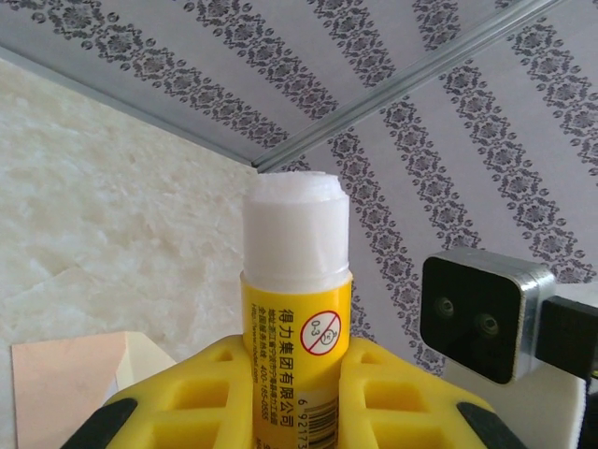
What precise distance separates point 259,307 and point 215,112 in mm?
687

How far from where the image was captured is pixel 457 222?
2.348 feet

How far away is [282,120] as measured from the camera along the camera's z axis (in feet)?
2.63

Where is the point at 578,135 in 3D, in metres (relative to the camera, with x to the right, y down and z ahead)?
(0.500, -0.161, 0.635)

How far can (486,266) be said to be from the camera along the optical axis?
134mm

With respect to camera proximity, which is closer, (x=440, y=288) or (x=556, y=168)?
(x=440, y=288)

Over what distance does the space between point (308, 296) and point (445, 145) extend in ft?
2.48

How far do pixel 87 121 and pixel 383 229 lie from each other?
57.4cm

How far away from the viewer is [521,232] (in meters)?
0.66

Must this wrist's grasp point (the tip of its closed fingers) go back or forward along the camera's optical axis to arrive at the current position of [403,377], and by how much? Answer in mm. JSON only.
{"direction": "back", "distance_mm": 21}

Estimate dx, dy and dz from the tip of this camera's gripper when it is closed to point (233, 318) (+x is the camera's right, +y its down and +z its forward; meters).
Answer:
(-0.094, 0.107, 0.480)

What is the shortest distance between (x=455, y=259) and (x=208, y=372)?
0.349ft

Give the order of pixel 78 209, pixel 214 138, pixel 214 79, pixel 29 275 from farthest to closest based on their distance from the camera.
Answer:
pixel 214 138 → pixel 214 79 → pixel 78 209 → pixel 29 275

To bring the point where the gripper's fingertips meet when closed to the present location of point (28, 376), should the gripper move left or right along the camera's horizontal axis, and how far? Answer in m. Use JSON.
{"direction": "left", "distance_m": 0.227}

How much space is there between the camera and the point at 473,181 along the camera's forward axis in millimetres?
710

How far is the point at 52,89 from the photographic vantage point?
459 millimetres

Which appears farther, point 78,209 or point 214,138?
point 214,138

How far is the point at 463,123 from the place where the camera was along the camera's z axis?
728mm

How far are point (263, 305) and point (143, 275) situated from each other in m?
0.43

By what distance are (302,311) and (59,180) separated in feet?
1.44

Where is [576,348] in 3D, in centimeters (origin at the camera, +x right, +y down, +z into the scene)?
(9.4, 4.0, 12.0)

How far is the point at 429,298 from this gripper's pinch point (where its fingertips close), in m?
0.08

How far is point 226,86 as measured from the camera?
0.65m

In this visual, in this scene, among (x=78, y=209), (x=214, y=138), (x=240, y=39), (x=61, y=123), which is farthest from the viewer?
(x=214, y=138)

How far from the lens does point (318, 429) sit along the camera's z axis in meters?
0.08

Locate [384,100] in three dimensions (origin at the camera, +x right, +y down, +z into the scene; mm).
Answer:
(201, -278, 803)

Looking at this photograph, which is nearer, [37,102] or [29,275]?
[29,275]
